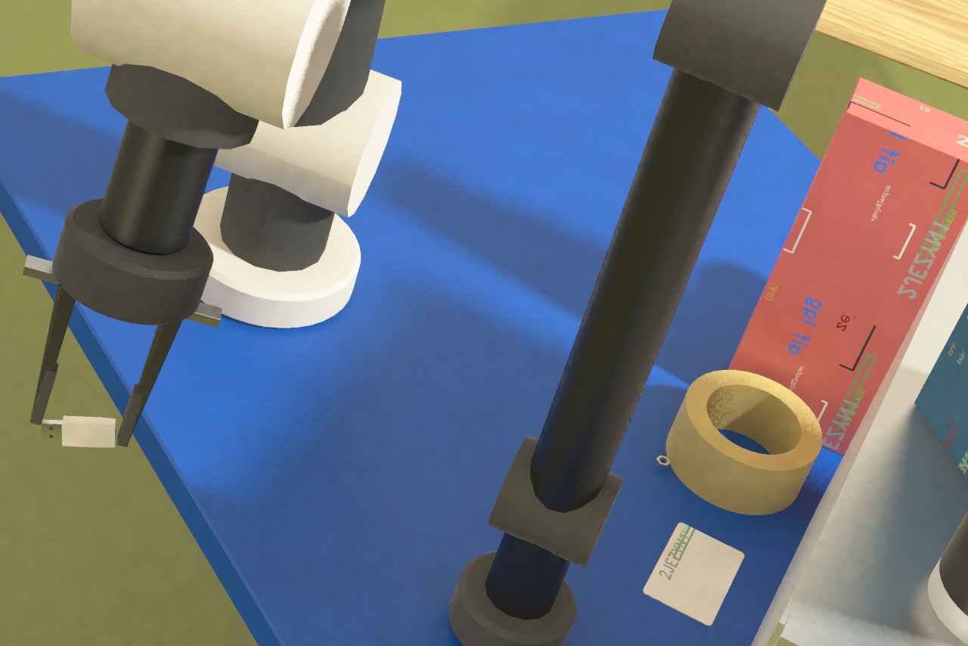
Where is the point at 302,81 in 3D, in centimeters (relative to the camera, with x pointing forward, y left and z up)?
(106.4, 9.4, 12.6)

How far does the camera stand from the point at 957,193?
4.811 ft

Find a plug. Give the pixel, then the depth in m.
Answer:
[80, 431], 1.186 m

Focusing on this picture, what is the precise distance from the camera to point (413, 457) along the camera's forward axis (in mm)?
1494

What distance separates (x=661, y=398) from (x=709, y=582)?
0.639 ft

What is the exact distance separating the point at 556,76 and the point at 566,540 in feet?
2.479

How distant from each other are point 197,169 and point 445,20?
6.892 ft

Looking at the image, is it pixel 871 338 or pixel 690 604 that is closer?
pixel 690 604

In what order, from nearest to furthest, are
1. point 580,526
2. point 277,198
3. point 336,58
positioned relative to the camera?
point 580,526 < point 336,58 < point 277,198

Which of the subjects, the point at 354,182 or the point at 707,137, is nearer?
the point at 707,137

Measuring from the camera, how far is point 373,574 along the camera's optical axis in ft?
4.577

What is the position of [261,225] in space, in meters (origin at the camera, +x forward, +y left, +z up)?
(1.533, 0.167, 0.073)

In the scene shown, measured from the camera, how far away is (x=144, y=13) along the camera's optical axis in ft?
3.359

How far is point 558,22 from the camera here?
202.4cm

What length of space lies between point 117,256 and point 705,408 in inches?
23.07

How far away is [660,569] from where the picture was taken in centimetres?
147.1

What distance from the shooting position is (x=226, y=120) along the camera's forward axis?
1.066 metres

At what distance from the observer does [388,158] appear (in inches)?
69.75

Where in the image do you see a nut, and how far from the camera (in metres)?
[664, 463], 1.561 metres
